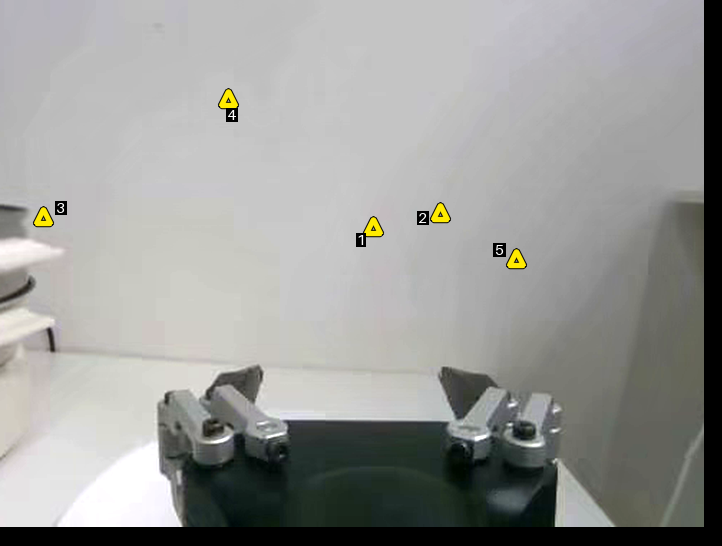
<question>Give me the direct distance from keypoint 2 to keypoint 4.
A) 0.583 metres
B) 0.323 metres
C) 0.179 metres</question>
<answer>B</answer>
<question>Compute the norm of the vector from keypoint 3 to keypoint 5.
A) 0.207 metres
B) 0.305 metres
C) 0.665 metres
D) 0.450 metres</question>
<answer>C</answer>
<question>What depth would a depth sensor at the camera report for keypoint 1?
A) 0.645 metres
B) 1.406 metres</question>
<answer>A</answer>
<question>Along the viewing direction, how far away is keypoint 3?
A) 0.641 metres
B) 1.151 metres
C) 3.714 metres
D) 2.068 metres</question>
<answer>A</answer>
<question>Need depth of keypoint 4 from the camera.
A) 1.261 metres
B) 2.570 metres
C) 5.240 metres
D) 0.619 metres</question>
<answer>D</answer>
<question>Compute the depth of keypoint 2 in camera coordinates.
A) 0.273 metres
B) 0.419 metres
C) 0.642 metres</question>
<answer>C</answer>
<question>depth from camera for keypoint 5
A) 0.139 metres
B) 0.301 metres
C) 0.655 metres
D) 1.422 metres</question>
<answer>C</answer>
